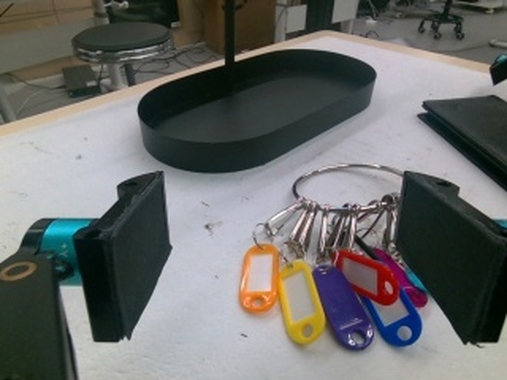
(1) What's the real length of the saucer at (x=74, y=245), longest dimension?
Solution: This image doesn't seem to have a saucer in it.
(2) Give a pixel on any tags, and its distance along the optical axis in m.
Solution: (x=328, y=285), 0.193 m
